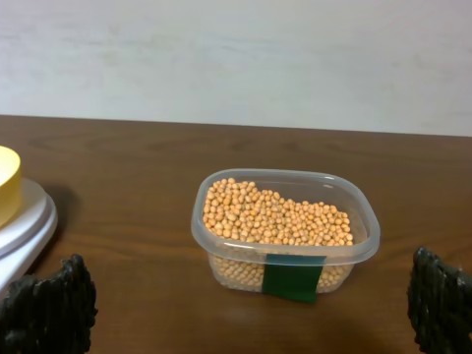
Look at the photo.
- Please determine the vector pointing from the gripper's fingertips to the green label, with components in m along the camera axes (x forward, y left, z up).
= (0.176, -0.039, -0.055)
